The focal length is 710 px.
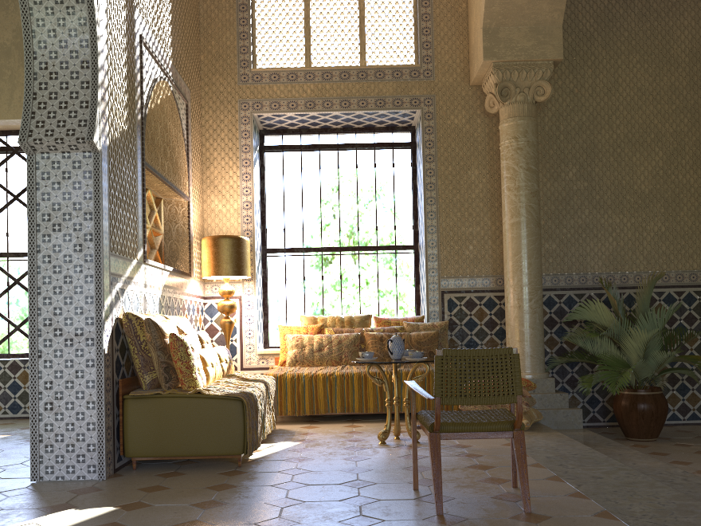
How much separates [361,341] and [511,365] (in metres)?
5.88

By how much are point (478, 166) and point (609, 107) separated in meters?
2.40

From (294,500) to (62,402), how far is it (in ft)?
8.30

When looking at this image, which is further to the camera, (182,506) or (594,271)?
(594,271)

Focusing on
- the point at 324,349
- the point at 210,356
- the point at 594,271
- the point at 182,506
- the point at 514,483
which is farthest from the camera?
the point at 594,271

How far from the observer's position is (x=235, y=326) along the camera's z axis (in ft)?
38.0

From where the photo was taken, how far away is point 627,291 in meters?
11.7

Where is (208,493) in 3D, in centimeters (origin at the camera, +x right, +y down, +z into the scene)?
(-121, 196, 587)

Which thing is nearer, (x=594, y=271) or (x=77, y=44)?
(x=77, y=44)

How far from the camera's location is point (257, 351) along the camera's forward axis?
11496 millimetres

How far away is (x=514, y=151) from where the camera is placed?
11.0m

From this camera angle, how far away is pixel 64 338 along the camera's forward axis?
259 inches

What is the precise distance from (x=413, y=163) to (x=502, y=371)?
8.07m

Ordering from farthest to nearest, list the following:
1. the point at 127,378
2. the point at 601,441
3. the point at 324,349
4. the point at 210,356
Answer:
1. the point at 324,349
2. the point at 601,441
3. the point at 210,356
4. the point at 127,378

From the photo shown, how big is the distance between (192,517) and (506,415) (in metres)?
2.53

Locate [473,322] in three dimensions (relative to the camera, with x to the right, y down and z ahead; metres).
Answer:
(2.03, 0.98, 11.63)

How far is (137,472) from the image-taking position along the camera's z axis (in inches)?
269

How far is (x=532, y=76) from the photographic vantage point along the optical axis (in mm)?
10955

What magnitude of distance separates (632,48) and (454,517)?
9765mm

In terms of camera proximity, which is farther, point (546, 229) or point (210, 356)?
point (546, 229)

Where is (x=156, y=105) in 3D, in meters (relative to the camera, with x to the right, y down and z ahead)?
(-2.44, -1.97, 8.98)

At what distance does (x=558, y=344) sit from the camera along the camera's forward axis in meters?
11.6

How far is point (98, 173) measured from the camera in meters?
6.71
